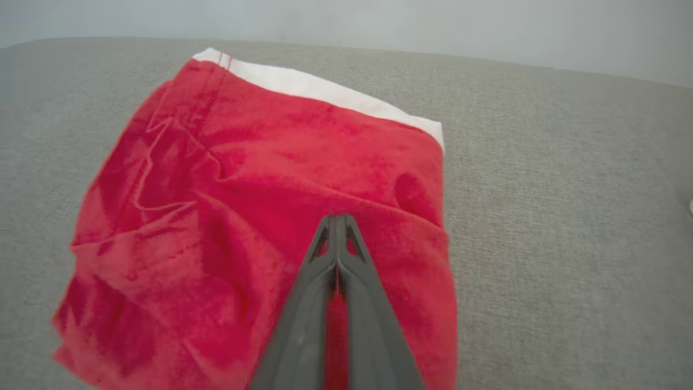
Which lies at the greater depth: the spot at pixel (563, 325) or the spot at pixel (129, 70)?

spot at pixel (129, 70)

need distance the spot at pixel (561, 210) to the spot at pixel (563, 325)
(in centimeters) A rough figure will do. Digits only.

7

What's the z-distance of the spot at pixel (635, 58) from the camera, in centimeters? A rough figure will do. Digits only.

36

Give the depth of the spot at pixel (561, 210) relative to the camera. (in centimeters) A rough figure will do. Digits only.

15

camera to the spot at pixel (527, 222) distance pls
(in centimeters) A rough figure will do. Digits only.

15

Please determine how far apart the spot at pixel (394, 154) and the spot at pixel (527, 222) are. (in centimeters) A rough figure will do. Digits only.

9

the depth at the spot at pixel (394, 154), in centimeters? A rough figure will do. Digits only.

12

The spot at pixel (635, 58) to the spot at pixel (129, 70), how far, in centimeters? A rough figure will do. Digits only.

64

